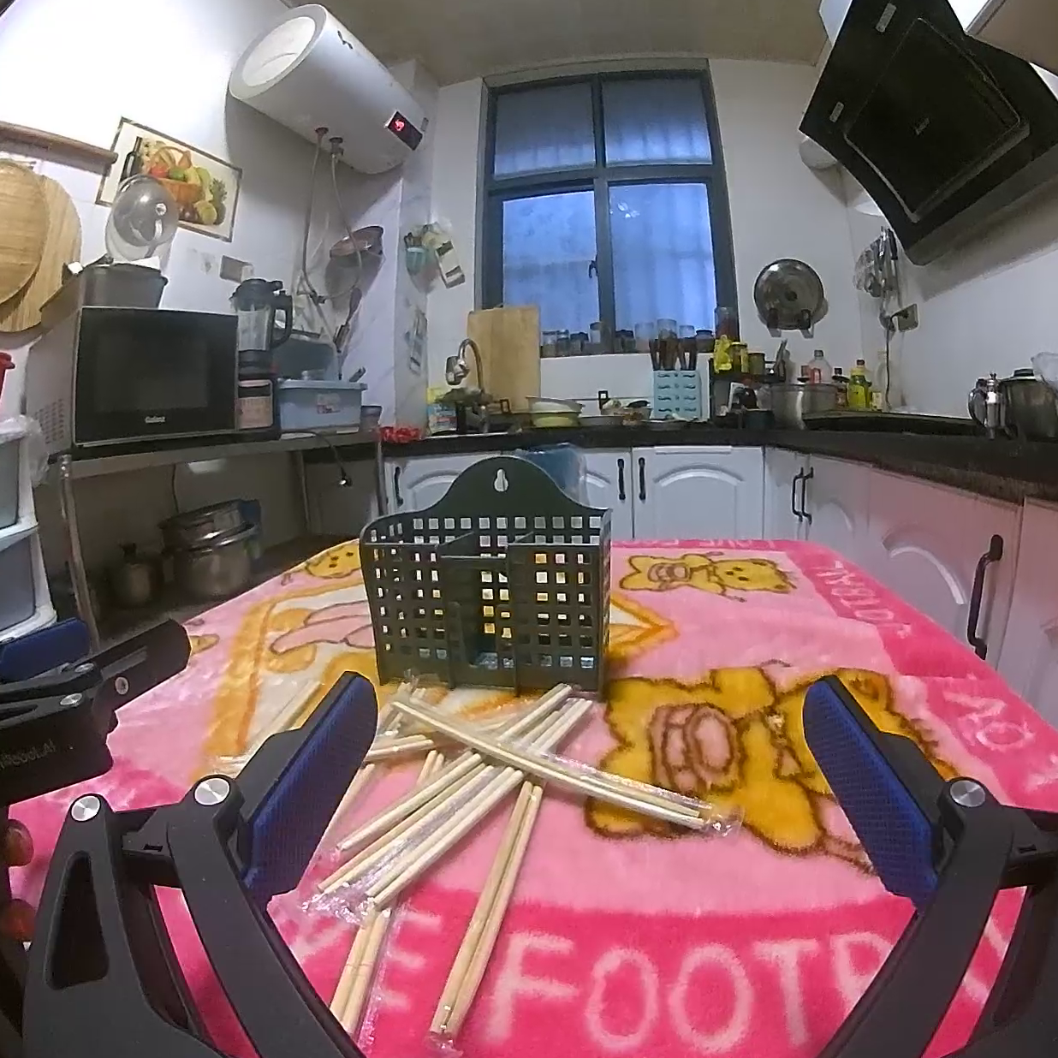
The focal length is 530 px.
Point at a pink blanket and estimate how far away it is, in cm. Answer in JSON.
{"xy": [660, 955], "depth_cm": 14.5}
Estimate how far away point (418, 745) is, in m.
0.28
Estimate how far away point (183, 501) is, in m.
1.18
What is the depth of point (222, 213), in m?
1.14
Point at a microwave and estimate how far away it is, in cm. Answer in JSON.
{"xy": [160, 360], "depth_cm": 72.4}
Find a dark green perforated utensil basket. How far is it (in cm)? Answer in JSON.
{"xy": [489, 588], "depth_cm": 36.8}
